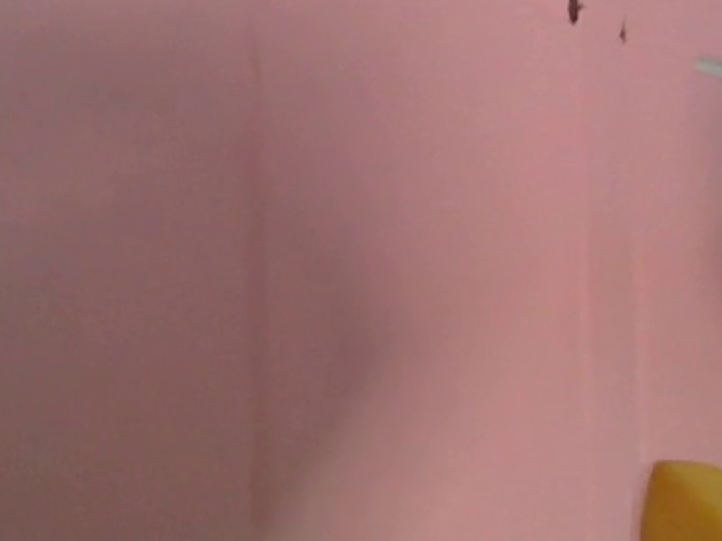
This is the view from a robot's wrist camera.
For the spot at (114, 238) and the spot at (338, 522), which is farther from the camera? The spot at (338, 522).
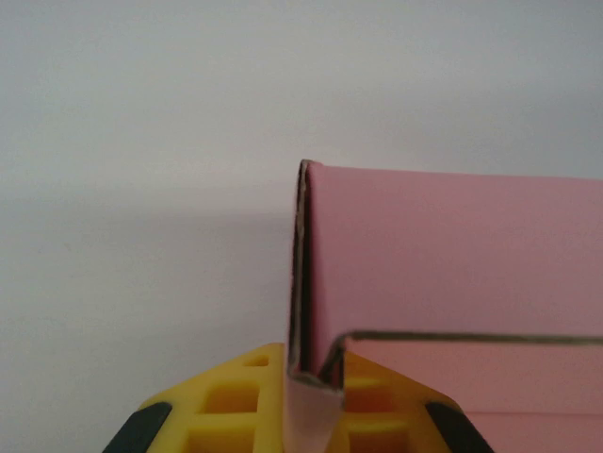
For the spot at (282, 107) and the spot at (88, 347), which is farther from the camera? The spot at (282, 107).
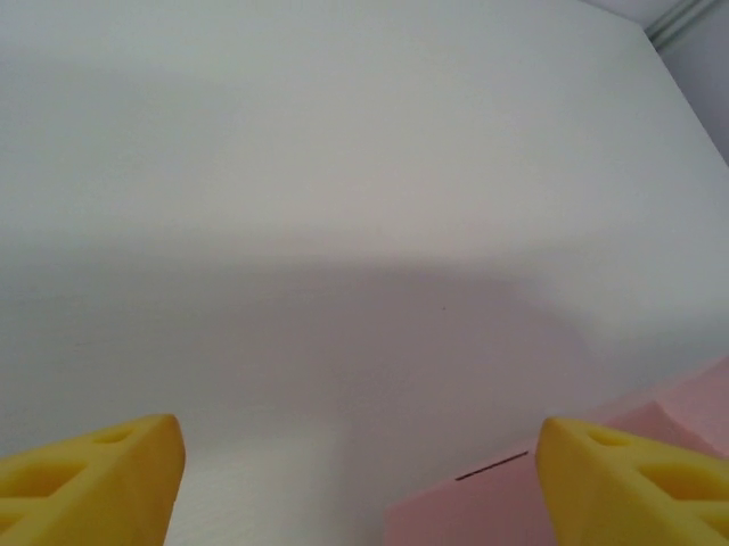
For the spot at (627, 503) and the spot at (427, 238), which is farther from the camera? The spot at (427, 238).
